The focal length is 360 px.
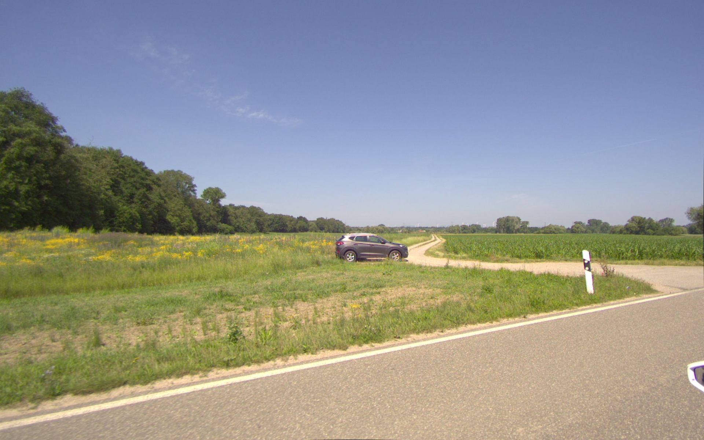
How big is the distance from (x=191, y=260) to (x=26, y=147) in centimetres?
5817

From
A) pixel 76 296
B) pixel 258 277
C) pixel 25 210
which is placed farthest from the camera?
pixel 25 210

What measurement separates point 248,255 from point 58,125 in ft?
212

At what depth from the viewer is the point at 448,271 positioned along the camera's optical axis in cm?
1492

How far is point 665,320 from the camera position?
227 inches

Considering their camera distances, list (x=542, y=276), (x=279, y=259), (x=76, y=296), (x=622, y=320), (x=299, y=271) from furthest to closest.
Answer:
(x=279, y=259) > (x=299, y=271) > (x=542, y=276) > (x=76, y=296) > (x=622, y=320)

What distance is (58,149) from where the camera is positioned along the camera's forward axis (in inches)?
2539

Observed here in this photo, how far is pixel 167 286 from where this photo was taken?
41.0 feet

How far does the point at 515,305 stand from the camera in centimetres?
659

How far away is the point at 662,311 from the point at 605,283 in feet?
9.51

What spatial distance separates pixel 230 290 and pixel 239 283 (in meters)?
1.33

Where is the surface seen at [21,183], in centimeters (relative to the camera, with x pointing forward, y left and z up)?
(5483, 5065, 566)

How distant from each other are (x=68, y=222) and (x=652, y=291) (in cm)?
8709

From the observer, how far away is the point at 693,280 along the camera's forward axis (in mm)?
10322

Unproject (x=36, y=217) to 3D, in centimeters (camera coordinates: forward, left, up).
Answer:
(6061, 5338, 89)

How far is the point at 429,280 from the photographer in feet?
41.3

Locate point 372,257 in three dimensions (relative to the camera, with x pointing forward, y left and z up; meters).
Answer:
(19.74, -0.99, -1.82)

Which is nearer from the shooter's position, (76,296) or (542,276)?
(76,296)

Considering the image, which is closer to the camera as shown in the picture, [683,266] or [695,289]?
[695,289]

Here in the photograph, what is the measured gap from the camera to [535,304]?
6.73 m

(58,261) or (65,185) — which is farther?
(65,185)

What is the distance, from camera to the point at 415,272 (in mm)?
14665

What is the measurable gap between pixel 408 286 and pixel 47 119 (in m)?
73.9
